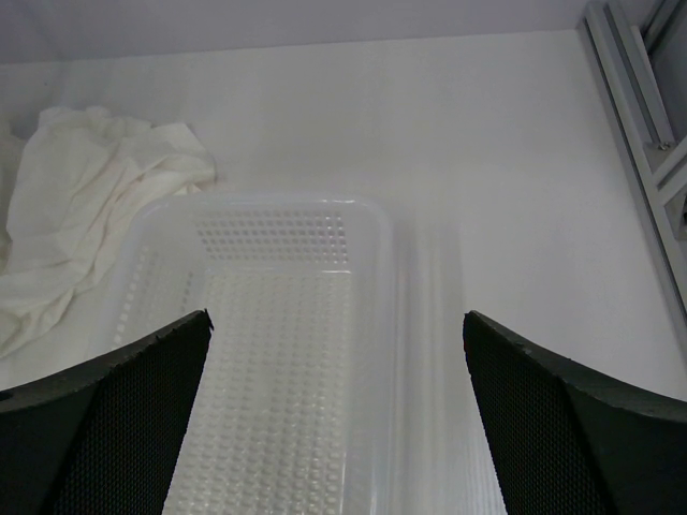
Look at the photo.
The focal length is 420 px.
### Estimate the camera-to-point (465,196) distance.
I'd say 50.6 cm.

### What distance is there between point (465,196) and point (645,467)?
~47.0 cm

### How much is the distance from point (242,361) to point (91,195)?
My estimate is 31.6 cm.

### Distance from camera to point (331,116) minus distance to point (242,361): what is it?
Approximately 13.6 cm.

